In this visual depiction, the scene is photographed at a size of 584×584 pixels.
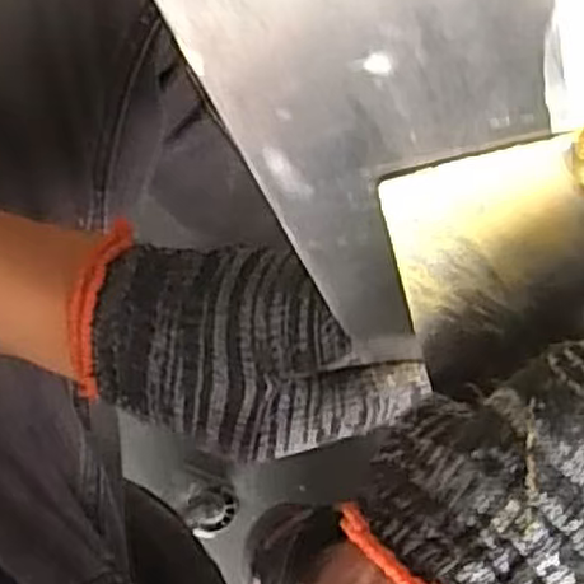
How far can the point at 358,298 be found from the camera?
27.5 cm

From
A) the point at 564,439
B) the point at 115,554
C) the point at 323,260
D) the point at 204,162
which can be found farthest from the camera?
the point at 204,162

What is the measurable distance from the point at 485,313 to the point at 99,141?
0.860 feet

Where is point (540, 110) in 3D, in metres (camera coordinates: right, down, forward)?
(0.060, -0.044, 0.213)

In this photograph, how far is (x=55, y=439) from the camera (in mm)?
454

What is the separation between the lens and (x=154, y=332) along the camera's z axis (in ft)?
1.028

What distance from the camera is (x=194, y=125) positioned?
0.518 meters

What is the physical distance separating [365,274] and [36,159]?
23.1cm

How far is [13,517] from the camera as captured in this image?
1.380 feet

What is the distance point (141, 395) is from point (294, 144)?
5.37 inches

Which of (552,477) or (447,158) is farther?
(447,158)

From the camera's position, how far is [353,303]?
0.277m

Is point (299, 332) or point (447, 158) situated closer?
point (447, 158)

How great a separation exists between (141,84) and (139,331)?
18.6 centimetres

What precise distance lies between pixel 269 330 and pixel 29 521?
186mm

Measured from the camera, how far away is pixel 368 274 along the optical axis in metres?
0.263

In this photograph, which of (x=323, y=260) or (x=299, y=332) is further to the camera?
(x=299, y=332)

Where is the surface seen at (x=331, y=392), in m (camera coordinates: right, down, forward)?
(0.014, 0.035, 0.317)

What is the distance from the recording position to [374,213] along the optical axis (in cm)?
23.7

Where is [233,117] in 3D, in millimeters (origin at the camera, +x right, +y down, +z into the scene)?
(-13, -39, 204)

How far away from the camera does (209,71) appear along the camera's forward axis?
0.192m

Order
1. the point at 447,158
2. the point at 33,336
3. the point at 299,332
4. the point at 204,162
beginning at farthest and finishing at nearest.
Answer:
the point at 204,162
the point at 33,336
the point at 299,332
the point at 447,158

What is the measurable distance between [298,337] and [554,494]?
120mm
